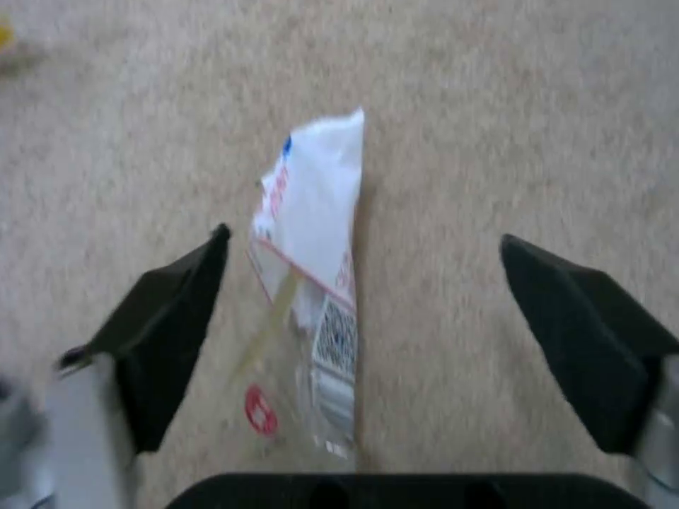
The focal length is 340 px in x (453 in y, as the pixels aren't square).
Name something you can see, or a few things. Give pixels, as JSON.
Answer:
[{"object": "white wrapper", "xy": [311, 233]}]

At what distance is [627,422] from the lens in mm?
76
